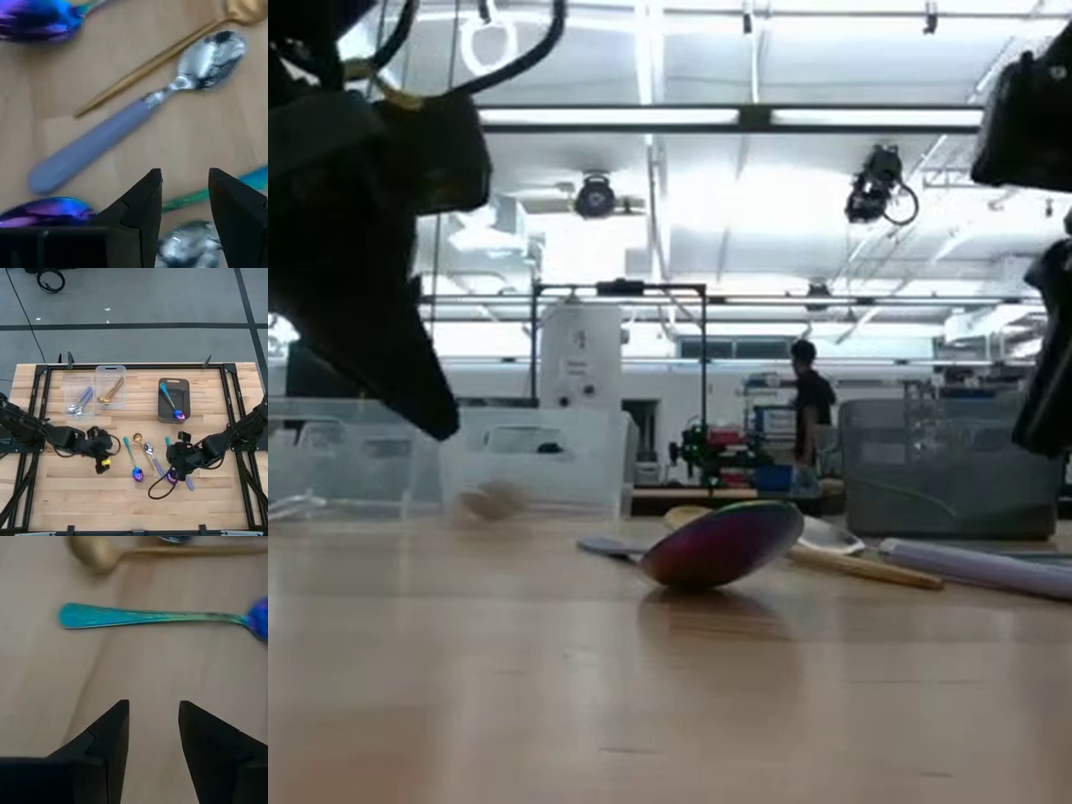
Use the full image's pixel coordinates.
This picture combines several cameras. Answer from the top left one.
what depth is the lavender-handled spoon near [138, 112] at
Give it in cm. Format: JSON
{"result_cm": 16.0}
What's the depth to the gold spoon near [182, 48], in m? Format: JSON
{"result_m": 0.178}
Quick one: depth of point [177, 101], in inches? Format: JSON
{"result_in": 6.7}
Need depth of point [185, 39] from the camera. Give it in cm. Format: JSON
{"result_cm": 18.0}
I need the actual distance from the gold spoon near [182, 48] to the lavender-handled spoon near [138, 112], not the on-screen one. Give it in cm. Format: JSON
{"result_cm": 6.2}
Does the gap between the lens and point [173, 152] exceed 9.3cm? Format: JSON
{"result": true}
